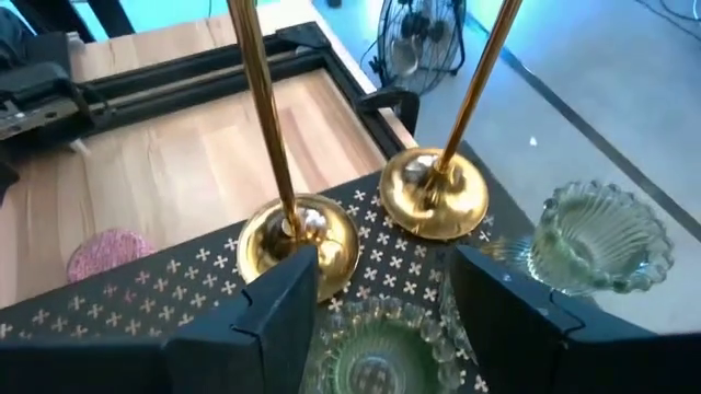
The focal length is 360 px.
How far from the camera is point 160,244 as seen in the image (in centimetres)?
34.3

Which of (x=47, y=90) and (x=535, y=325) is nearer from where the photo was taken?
(x=535, y=325)

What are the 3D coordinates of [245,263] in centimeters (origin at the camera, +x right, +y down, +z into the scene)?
(-5.9, 3.4, 18.7)

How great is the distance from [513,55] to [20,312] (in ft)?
7.172

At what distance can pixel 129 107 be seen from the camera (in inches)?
16.45

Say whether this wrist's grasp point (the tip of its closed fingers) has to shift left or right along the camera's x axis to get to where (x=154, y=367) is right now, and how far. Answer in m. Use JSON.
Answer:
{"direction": "left", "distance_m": 0.030}

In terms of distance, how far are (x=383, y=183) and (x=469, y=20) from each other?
2155 millimetres

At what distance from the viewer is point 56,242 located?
1.119ft

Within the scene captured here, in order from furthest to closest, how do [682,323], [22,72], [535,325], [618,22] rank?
[618,22] > [682,323] > [22,72] > [535,325]

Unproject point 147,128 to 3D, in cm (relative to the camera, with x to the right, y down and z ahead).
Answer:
(-25.2, -8.4, 42.2)

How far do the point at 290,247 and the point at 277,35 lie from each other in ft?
1.354

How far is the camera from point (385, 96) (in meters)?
0.419

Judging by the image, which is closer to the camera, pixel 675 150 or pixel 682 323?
pixel 682 323

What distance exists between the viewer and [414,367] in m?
0.167

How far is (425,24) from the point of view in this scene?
1.539 meters

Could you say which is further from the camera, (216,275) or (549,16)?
(549,16)

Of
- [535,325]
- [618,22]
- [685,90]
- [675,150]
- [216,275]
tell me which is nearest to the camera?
[535,325]

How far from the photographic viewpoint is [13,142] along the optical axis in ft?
1.223

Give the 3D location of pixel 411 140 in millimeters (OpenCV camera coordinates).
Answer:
(63, -67, 413)

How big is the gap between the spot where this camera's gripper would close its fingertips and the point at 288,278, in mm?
39

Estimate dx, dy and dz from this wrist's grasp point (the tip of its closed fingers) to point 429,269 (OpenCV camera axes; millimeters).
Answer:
(30, 21, 85)

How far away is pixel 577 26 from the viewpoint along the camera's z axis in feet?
6.843

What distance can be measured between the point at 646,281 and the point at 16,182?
526 mm

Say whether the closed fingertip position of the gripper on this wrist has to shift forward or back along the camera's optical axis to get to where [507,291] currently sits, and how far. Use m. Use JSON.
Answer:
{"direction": "back", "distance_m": 0.036}

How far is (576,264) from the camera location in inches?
4.22

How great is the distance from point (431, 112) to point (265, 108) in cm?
161.5

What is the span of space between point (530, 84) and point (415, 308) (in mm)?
1921
